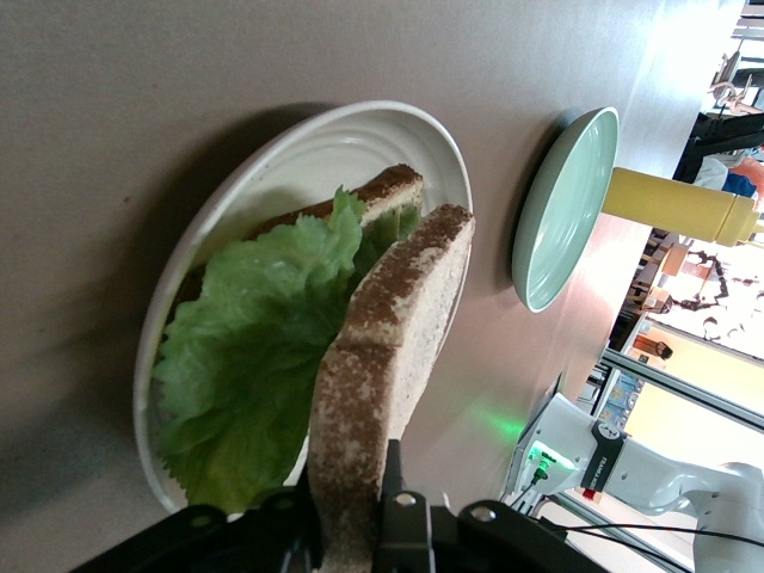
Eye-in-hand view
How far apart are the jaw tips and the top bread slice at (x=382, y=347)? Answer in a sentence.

The top bread slice at (x=382, y=347) sits 6.7 cm from the gripper's fingertips.

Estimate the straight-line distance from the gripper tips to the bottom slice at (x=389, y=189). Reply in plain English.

Distance from the fingertips to the bottom slice at (x=389, y=189): 11.8 cm.

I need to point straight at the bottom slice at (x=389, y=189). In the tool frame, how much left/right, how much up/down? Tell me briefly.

Shift 1.2 cm to the right and 10.4 cm up.

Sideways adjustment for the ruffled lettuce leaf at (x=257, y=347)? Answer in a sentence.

The lateral offset of the ruffled lettuce leaf at (x=257, y=347) from the gripper fingertips is 3.1 cm to the left.

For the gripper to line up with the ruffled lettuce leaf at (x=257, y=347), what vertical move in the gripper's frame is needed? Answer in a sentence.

The vertical component of the ruffled lettuce leaf at (x=257, y=347)'s offset from the gripper axis, in the wrist image, is 4.6 cm up.

